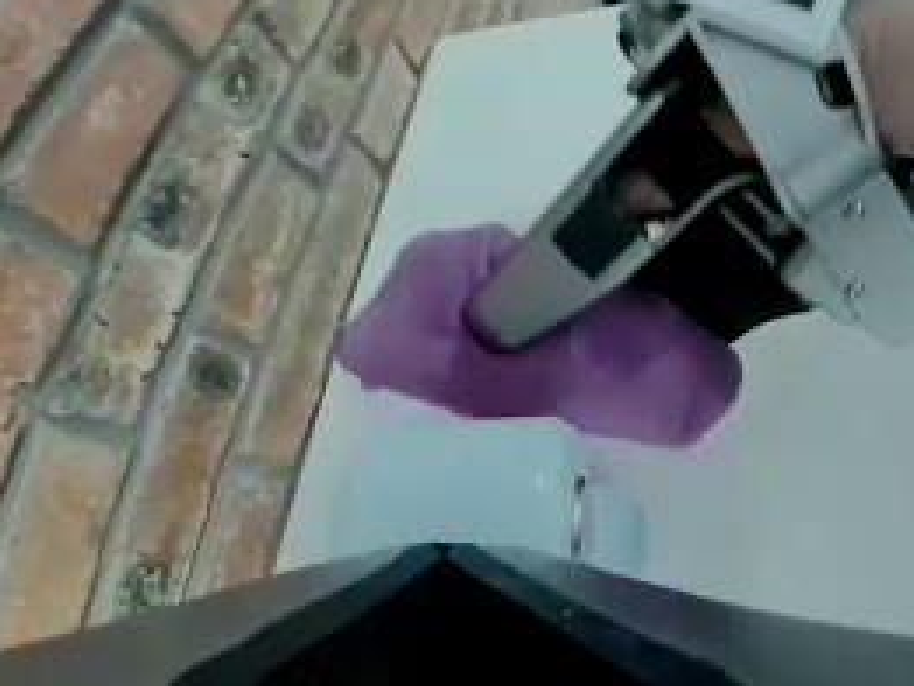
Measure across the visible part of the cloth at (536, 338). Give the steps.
Real size ≈ 14.4 cm
Endpoints: (376, 290), (734, 399)
Apparent size = sqrt((734 - 376)^2 + (399 - 290)^2) = 374 px
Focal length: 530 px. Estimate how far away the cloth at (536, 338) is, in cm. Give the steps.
Distance from the camera = focal length * real size / apparent size = 530 * 14.4 / 374 = 20.4 cm
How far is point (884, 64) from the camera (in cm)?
10.3
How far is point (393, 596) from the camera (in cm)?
8.6
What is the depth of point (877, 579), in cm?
21.1
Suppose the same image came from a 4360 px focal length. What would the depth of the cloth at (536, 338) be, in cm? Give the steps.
Distance from the camera = focal length * real size / apparent size = 4360 * 14.4 / 374 = 167.9 cm
